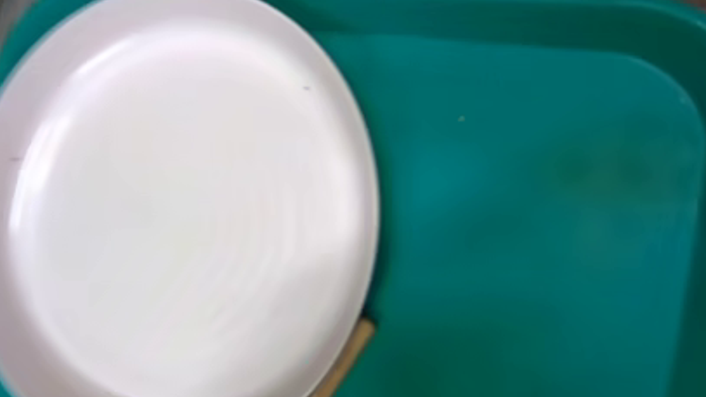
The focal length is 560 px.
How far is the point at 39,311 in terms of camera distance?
235mm

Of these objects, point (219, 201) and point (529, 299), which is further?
point (219, 201)

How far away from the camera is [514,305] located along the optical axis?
0.197m

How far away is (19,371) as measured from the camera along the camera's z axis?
218 mm

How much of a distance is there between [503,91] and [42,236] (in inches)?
8.05

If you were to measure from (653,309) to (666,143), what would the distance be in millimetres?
54

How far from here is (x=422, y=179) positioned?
8.27 inches

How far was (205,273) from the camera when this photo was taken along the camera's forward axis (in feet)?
0.728

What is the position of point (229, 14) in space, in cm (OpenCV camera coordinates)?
(-4.9, -7.2, 22.1)

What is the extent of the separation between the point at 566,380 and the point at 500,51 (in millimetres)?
116

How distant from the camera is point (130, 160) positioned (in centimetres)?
23.7

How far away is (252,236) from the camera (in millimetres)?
219

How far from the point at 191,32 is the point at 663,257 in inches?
7.61

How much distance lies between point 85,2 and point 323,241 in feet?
0.510

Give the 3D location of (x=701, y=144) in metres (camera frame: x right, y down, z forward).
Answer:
(0.111, -0.017, 0.191)

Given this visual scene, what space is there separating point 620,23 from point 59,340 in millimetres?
248

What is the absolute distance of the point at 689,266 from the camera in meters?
0.187

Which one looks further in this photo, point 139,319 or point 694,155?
point 139,319

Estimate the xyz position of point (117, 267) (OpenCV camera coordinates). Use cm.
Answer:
(-10.1, 3.0, 23.2)

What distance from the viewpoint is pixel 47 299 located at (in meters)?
0.237

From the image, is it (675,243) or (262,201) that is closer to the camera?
(675,243)
